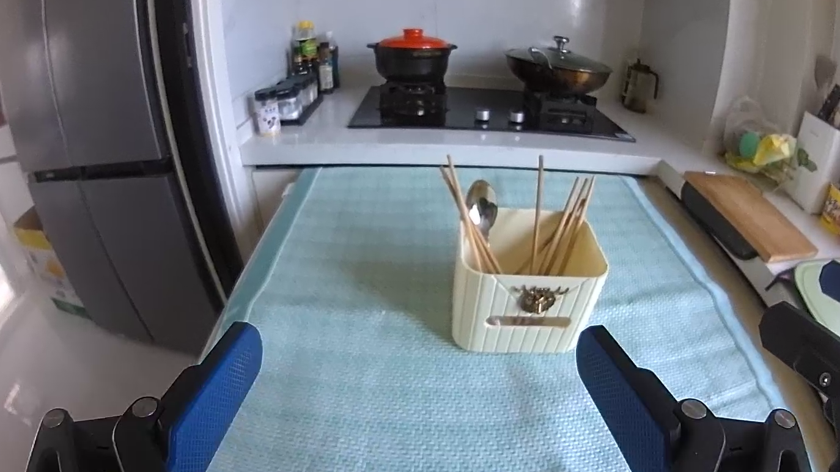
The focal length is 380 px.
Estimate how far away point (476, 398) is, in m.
0.371
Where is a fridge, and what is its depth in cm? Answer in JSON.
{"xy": [102, 103], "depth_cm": 67.4}
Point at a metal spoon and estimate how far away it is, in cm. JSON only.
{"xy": [482, 205], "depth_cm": 43.9}
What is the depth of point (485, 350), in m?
0.418
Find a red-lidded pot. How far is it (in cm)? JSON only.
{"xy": [411, 55], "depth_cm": 92.0}
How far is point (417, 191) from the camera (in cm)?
74.0
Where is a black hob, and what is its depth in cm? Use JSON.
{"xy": [387, 106], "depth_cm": 98.1}
